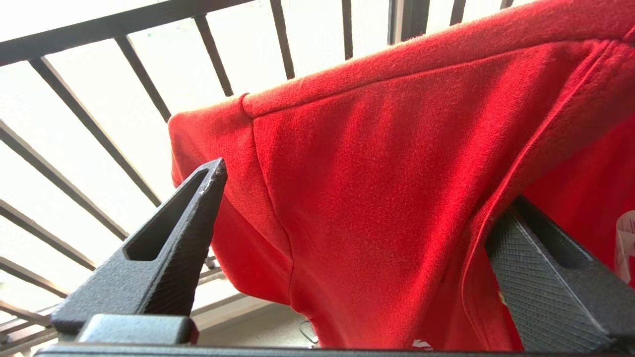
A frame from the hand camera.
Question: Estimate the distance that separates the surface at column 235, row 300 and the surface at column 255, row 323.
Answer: 23.8 centimeters

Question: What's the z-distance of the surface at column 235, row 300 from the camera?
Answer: 109.5 centimeters

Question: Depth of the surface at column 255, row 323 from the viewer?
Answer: 127.0 centimeters

